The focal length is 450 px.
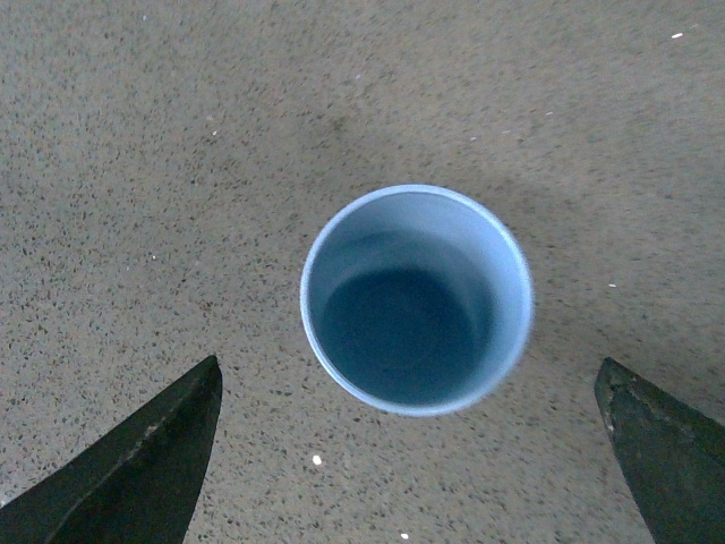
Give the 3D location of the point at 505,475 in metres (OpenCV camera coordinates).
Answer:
(0.073, 0.100, 0.229)

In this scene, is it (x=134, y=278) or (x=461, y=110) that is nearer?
(x=134, y=278)

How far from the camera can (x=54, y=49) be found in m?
0.301

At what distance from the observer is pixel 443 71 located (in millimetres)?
293

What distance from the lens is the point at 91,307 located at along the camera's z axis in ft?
0.831

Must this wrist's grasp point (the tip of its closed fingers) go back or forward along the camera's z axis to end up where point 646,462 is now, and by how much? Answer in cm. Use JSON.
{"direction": "back", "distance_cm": 1.8}

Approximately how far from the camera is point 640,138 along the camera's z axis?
27.9cm

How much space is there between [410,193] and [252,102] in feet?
0.588

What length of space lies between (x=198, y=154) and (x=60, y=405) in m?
0.161

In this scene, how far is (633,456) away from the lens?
0.087 meters

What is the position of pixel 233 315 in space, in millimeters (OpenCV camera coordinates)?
(-71, 21, 251)

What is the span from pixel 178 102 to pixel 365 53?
125 millimetres

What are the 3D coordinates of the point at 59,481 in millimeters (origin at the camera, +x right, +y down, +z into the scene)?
(-43, 29, 64)

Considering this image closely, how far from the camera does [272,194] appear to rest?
0.886 ft

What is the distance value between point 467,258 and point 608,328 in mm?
113

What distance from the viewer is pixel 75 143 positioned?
281 mm

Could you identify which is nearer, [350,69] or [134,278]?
[134,278]

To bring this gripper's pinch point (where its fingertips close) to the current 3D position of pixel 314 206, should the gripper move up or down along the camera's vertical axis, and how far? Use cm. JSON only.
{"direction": "up", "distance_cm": 6.4}

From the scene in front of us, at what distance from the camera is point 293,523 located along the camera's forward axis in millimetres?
223

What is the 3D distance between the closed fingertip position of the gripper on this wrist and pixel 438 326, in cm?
14.9

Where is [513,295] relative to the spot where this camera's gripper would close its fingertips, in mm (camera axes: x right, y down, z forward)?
(43, -16, 54)

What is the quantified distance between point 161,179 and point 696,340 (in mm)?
321

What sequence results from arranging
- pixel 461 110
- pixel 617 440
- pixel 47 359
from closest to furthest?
pixel 617 440
pixel 47 359
pixel 461 110

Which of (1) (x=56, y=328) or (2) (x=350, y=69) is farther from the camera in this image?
(2) (x=350, y=69)

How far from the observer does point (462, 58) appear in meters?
0.296

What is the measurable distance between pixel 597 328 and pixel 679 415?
0.184 meters

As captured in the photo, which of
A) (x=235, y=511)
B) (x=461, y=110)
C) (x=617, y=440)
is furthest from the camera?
(x=461, y=110)
